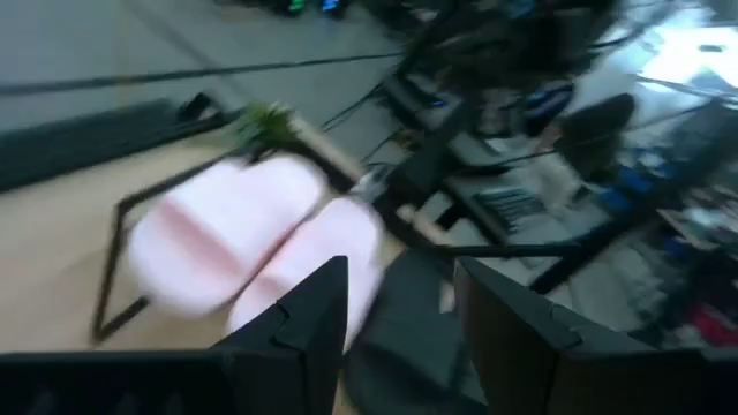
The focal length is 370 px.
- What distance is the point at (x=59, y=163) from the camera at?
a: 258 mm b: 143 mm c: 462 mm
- c: 462 mm
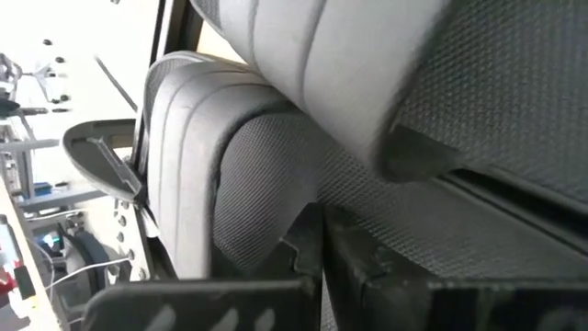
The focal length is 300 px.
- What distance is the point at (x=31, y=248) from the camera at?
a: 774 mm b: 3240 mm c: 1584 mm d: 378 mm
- c: 1584 mm
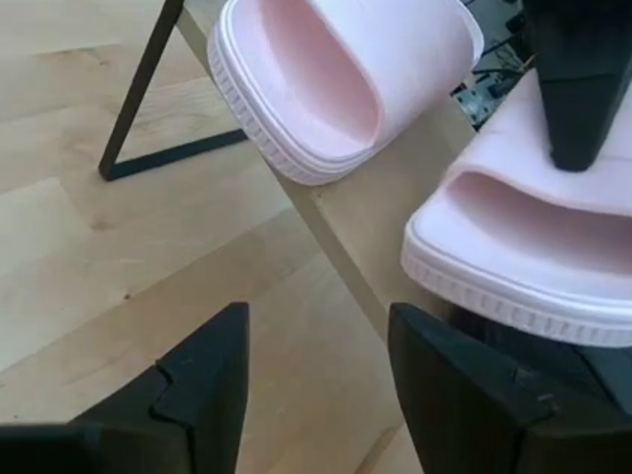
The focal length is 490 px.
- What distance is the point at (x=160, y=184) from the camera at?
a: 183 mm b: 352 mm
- b: 352 mm
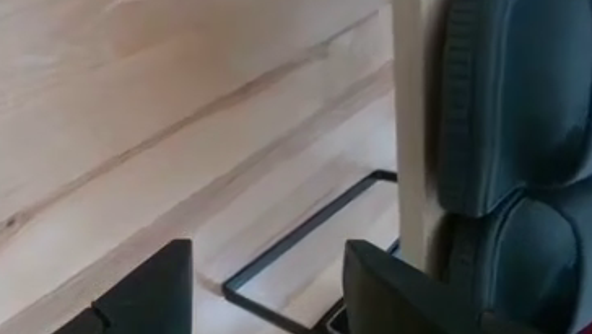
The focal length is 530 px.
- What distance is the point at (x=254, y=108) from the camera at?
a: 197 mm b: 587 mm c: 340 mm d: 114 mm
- c: 340 mm
